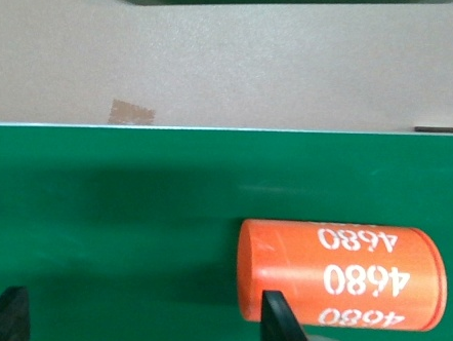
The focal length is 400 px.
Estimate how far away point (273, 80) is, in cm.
26.3
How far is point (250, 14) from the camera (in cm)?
25.9
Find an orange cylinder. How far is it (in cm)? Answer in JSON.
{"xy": [341, 274], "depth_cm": 16.8}
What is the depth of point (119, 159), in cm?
20.0
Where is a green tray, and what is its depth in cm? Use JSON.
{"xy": [116, 221], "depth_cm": 20.4}
